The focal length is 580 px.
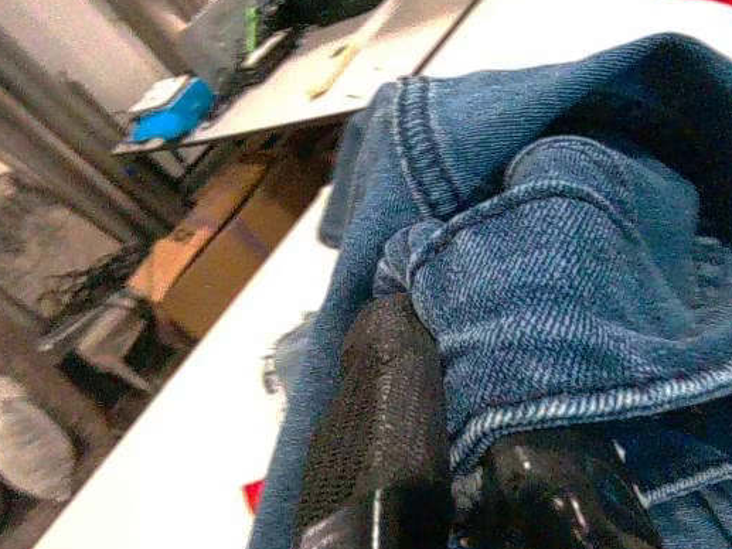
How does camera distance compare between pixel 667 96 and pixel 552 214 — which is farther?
pixel 667 96

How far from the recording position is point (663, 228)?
0.333 feet

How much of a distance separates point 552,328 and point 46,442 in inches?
52.87

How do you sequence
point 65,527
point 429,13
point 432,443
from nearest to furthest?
point 432,443 < point 65,527 < point 429,13

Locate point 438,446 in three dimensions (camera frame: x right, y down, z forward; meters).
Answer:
(0.008, 0.018, 0.059)

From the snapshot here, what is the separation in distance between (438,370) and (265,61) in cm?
123.6

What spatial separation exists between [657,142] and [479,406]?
0.257 ft

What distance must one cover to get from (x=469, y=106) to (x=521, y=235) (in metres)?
0.044

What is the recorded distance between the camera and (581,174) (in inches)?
3.44

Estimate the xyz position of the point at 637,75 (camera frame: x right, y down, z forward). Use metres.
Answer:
(0.051, -0.037, 0.104)

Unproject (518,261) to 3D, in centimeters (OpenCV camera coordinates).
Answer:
(2.0, -0.2, 7.3)

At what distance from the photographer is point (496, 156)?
0.340 ft

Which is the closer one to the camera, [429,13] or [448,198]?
[448,198]

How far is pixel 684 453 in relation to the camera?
80mm

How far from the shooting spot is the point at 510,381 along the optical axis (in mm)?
64

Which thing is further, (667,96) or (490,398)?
(667,96)

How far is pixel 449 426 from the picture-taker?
0.211 ft

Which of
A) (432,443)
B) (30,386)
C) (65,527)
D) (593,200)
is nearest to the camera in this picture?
(432,443)

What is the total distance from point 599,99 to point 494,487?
0.264 feet

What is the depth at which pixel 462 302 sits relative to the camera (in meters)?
0.073

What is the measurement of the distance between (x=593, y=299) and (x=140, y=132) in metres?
1.444

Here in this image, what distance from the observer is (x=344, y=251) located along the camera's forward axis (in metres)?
0.117

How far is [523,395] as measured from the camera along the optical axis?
0.062 meters
